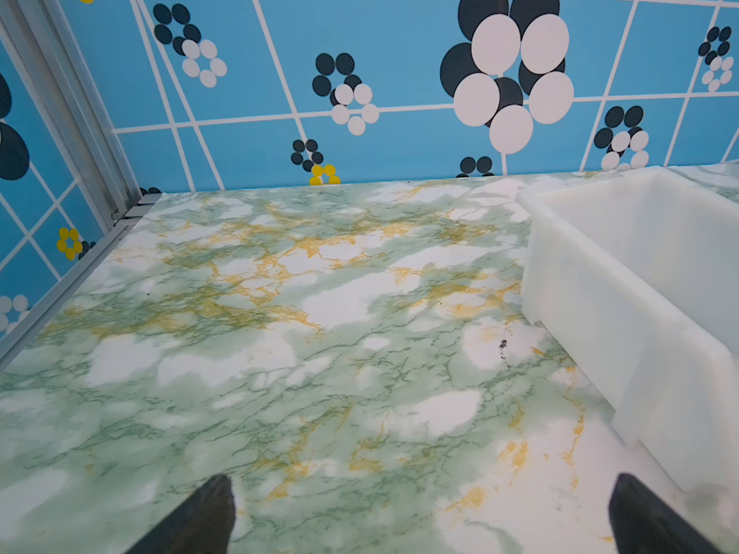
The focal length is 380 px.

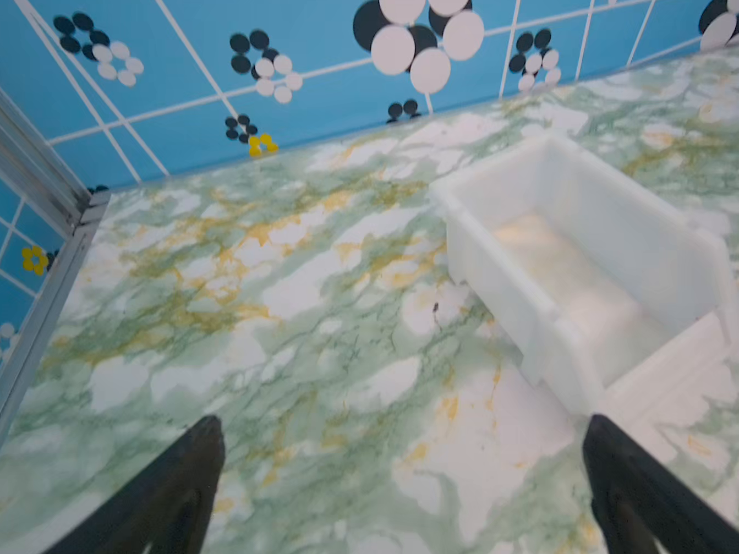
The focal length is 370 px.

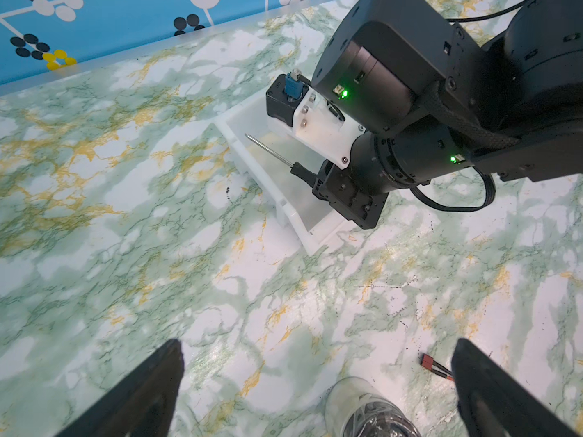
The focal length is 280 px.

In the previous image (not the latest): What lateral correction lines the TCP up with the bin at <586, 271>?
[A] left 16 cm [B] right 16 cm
[B]
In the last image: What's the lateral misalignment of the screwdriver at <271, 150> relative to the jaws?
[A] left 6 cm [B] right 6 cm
[A]
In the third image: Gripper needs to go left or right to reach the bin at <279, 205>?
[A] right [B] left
[B]
